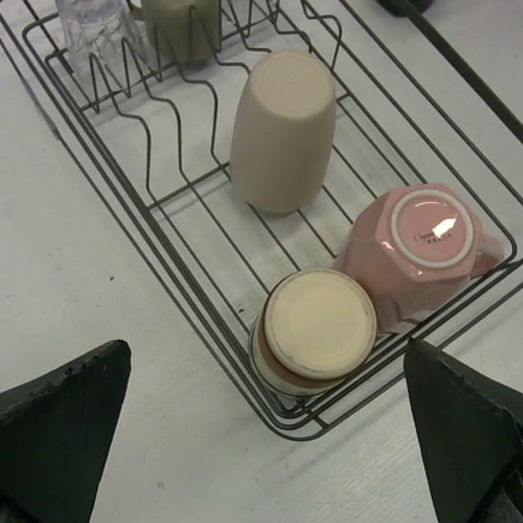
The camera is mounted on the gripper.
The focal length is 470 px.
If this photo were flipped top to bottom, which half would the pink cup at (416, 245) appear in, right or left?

right

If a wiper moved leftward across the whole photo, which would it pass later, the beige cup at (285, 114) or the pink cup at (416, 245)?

the beige cup

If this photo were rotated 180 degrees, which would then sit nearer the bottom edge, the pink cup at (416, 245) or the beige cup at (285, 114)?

the beige cup

